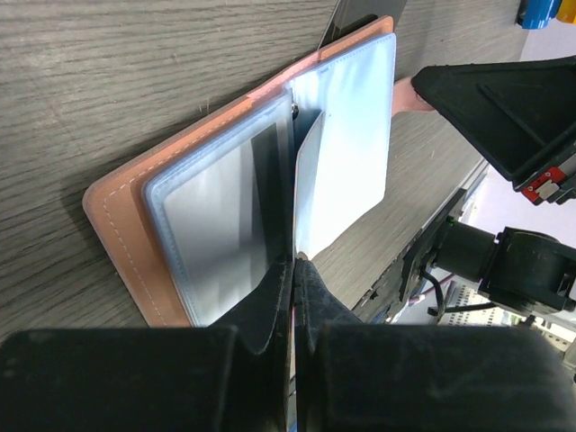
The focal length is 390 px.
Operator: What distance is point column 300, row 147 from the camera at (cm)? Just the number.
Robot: 15.4
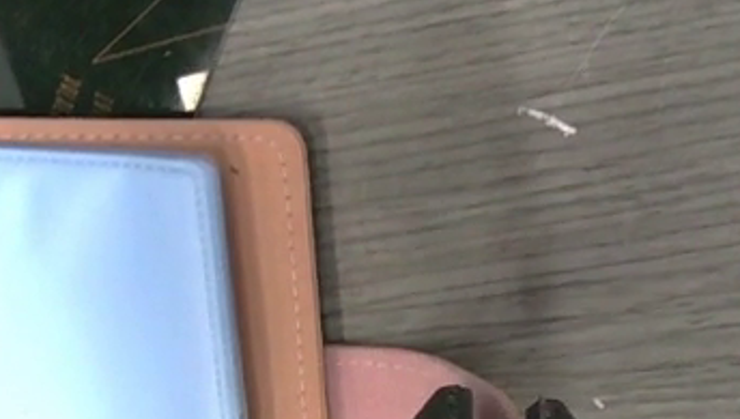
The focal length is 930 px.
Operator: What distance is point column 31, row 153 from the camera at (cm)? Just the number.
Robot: 16.4
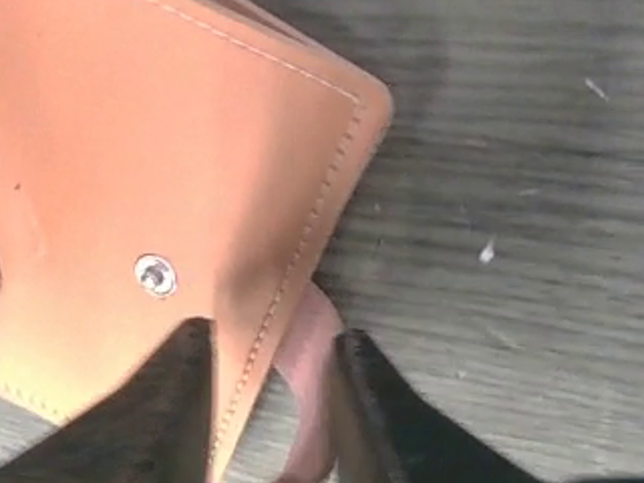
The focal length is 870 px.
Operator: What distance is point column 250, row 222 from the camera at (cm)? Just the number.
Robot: 14.6
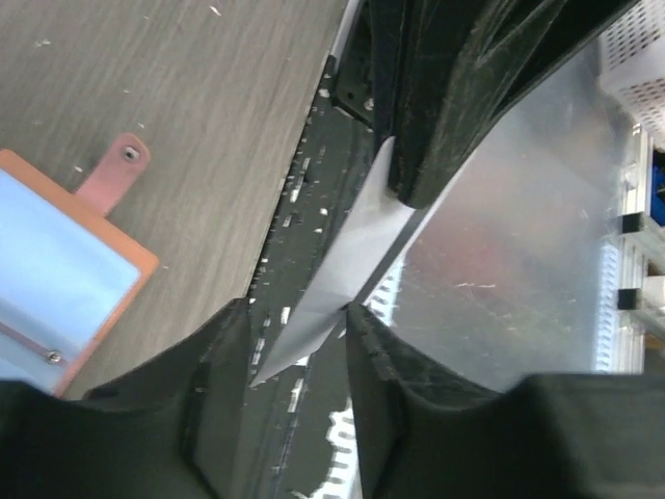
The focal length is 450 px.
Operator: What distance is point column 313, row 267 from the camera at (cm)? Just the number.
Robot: 35.0
